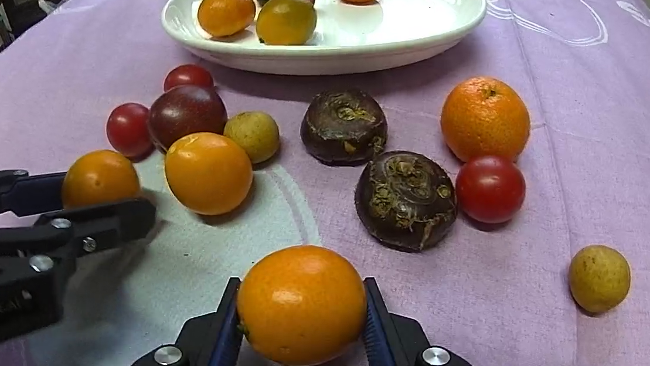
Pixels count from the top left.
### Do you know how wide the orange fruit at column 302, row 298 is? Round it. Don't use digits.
Four centimetres

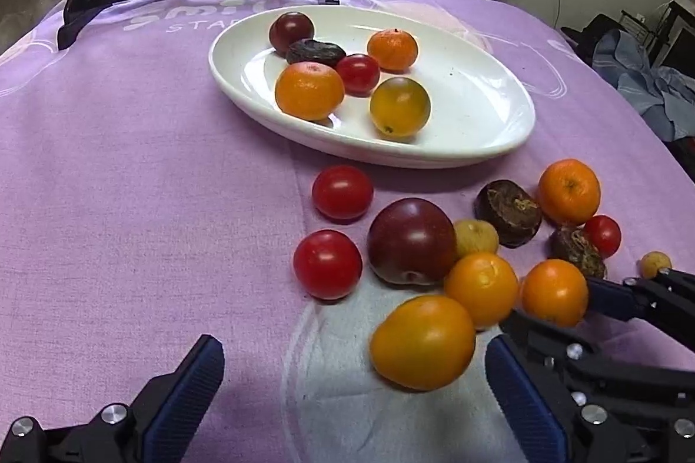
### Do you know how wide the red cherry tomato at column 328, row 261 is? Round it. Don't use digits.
Three centimetres

